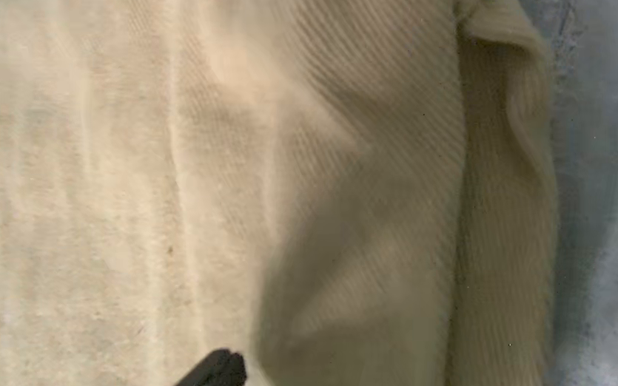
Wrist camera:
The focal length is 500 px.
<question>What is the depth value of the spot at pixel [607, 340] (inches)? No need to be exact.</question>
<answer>4 inches</answer>
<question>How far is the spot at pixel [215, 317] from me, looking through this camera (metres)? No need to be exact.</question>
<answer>0.14 metres</answer>
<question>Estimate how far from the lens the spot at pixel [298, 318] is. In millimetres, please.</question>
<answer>115 millimetres</answer>
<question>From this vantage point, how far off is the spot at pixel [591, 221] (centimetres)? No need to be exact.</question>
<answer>10 centimetres</answer>
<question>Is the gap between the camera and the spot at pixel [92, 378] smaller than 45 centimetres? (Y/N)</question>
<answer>Y</answer>
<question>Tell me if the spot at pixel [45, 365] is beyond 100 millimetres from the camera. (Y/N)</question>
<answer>Y</answer>
